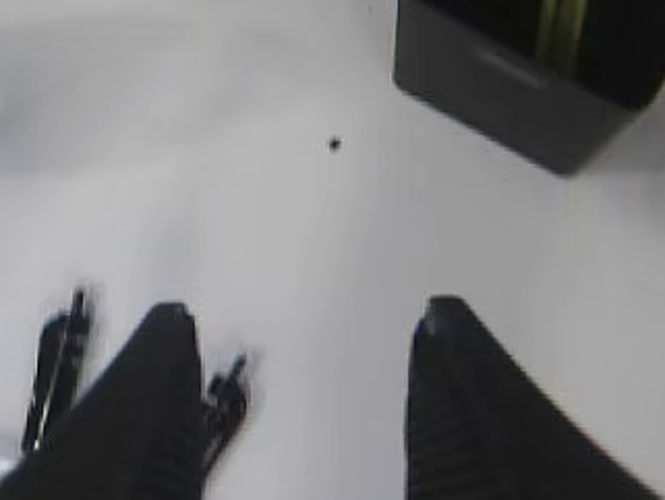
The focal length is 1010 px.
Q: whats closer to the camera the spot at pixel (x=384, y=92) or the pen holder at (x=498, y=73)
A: the pen holder at (x=498, y=73)
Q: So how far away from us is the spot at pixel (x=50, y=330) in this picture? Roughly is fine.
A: 36 centimeters
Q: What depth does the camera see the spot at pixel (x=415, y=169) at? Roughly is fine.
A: 36 centimeters
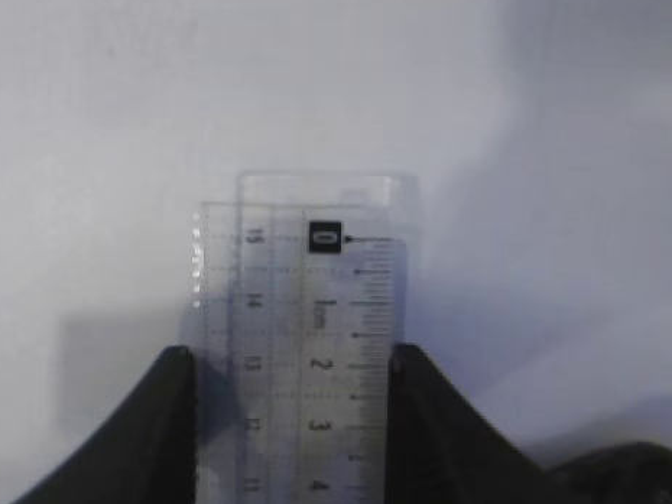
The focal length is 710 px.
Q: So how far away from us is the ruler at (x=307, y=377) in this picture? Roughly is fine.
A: 12 centimeters
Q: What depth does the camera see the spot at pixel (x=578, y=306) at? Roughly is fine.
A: 12 centimeters
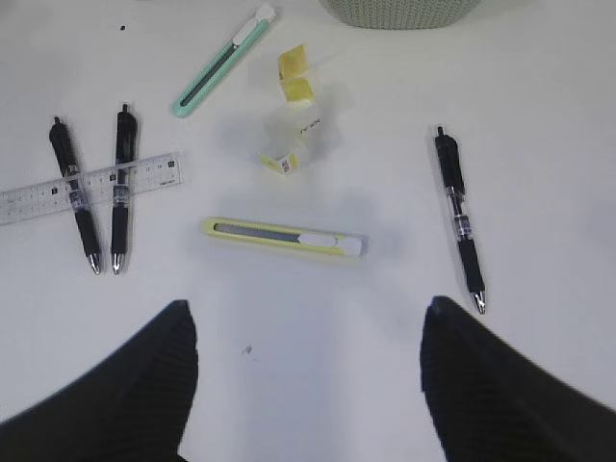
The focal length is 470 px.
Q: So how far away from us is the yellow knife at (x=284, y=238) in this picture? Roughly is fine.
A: 37 centimeters
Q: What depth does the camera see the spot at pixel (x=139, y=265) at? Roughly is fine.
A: 38 centimeters
